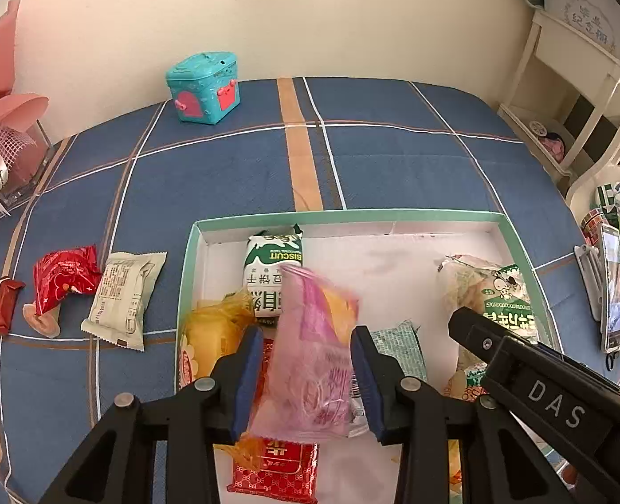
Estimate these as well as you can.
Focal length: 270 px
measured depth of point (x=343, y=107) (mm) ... 344
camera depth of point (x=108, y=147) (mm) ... 305
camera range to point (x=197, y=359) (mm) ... 132
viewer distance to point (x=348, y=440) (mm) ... 151
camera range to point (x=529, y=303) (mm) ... 125
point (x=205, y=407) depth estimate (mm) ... 65
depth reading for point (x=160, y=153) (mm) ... 288
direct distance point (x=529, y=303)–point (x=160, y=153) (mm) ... 393
